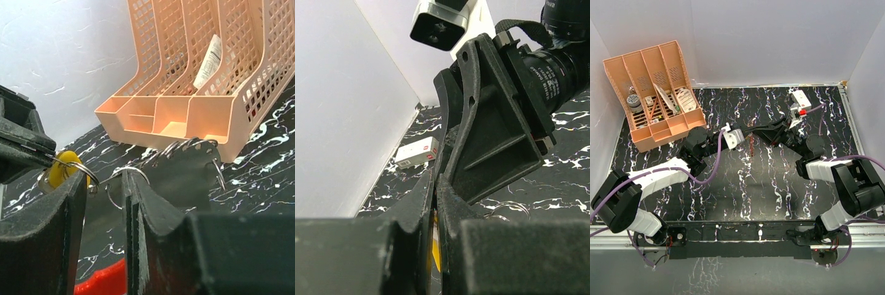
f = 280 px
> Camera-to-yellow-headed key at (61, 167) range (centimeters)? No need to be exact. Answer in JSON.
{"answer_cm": 14}
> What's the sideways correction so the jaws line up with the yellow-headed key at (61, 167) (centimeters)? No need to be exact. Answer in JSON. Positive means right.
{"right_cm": -2}
